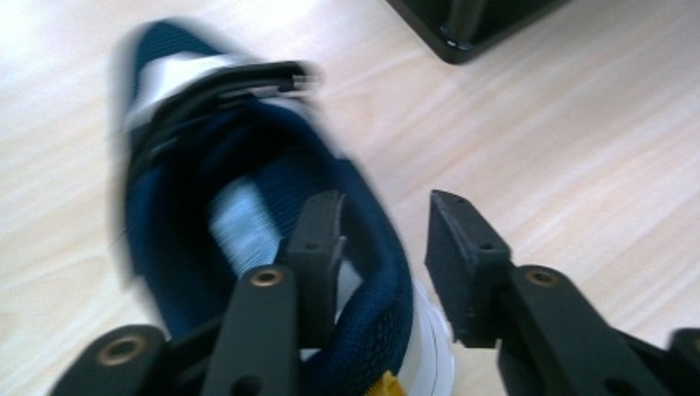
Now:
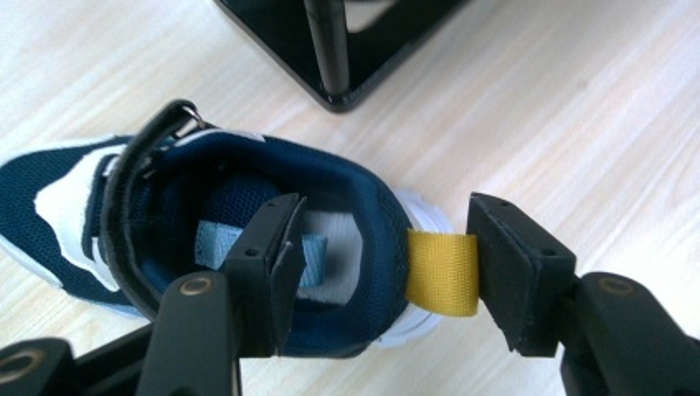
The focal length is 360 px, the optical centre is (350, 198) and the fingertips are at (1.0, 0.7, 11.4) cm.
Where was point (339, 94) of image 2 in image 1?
[460, 40]
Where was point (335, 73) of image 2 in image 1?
[464, 18]
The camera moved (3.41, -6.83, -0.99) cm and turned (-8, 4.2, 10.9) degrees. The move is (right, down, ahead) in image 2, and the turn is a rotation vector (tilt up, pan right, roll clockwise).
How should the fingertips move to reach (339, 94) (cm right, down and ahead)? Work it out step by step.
In image 1: (460, 40)
Lens distortion: small
Without the rotation = (460, 40) rotated by (8, -4.2, -10.9) degrees = (401, -38)
Shift in y = -38 - 94 = -132 px
Pixels from centre = -38 - 198 = -236 px
Depth = (focal length * move down - pixels from centre * move ahead) / shift = (360 * (-6.83) - (-236) * (-0.99)) / (-132) = (-2458.8 - 233.64) / (-132) = -2692.44 / (-132) = 20.4 cm
Right of the camera = (x - centre x) * depth / focal length = (339 - 350) * 20.4 / 360 = -0.6 cm
Down from the camera = (y - centre y) * depth / focal length = (94 - 198) * 20.4 / 360 = -5.9 cm
From the fingertips = (right, down, depth) - fingertips = (-0.6, -5.9, 20.4) - (1.0, 0.7, 11.4) = (-1.6, -6.6, 9.0) cm
Is that point where the fingertips would close? no
